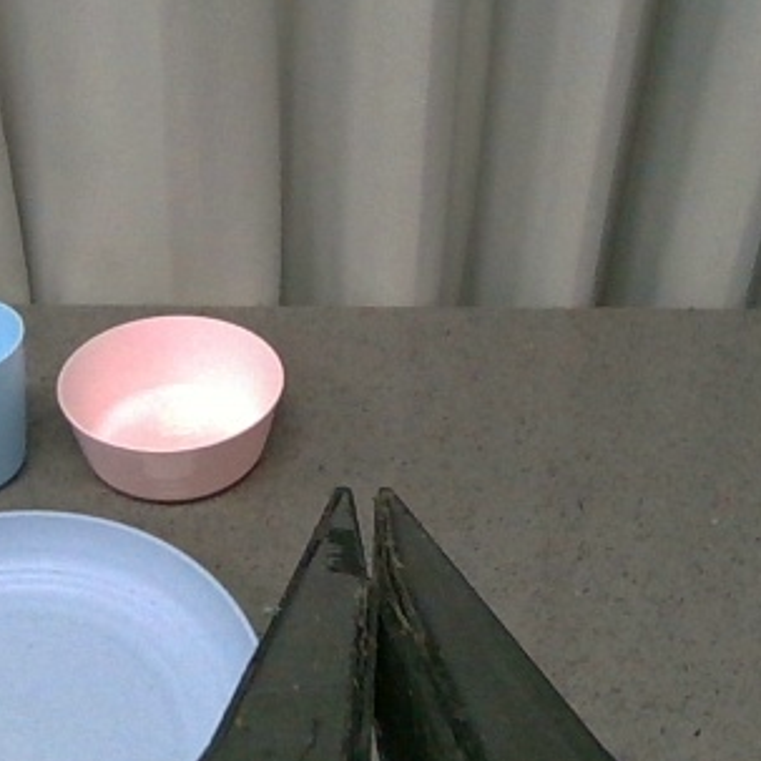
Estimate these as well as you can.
For a two-finger grasp, how wide is the pink bowl? Use inches. About 4.5 inches
Depth reading at the pink bowl? Use inches. About 22.9 inches
